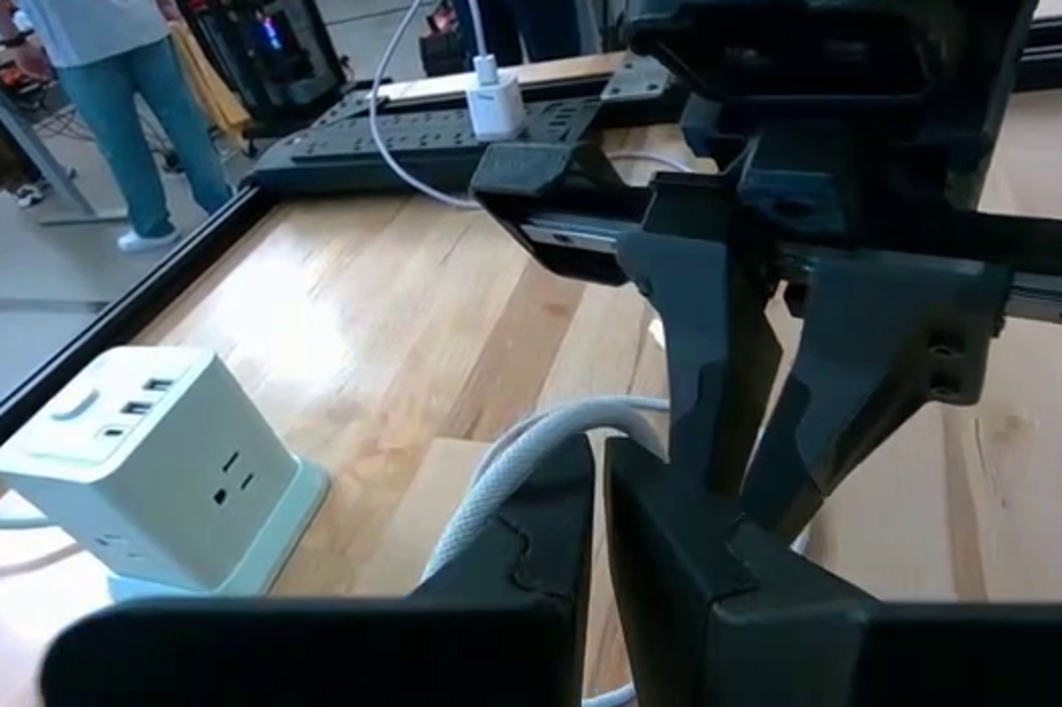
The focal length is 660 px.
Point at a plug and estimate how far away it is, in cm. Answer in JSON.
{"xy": [495, 100], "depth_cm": 45.0}
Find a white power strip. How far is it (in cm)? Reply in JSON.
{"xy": [153, 462], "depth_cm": 22.9}
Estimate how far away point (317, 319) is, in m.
0.42
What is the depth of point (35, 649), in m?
0.27
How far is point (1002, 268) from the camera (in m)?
0.11
